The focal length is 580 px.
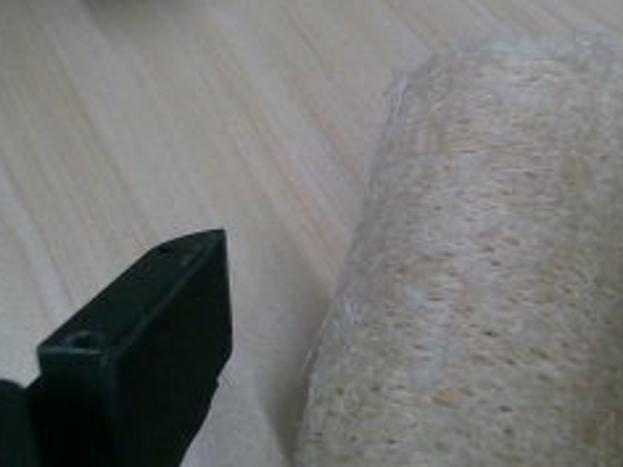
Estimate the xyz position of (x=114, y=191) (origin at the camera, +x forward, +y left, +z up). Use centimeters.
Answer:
(14.4, 4.6, 1.0)

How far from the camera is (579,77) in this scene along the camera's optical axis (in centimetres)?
7.7

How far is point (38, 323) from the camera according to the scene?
0.132 metres

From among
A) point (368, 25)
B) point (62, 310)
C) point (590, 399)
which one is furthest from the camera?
point (368, 25)

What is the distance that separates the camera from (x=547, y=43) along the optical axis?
0.263ft

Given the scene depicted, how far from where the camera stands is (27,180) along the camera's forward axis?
0.150m

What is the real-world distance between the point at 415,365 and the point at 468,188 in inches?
0.97

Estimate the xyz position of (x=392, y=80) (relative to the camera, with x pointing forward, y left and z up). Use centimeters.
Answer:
(14.4, -2.1, 3.9)

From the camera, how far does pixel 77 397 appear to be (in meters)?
0.065

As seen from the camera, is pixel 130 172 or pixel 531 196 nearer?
pixel 531 196

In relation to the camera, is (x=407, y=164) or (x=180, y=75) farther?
(x=180, y=75)

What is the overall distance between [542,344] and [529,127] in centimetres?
3.0

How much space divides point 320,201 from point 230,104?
0.125 feet

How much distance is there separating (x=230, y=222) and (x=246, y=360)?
0.032 meters

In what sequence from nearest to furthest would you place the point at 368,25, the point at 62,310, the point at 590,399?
the point at 590,399
the point at 62,310
the point at 368,25

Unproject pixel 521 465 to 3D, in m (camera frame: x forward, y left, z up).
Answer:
(0.060, -0.023, -0.025)

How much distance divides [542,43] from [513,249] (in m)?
0.033

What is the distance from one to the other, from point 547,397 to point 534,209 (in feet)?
0.077

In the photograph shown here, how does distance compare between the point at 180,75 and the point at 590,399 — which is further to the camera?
the point at 180,75

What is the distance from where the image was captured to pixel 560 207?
0.072 meters

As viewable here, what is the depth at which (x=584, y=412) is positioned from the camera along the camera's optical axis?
64mm

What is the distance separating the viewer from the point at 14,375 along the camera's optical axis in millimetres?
128

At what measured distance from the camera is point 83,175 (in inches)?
5.81
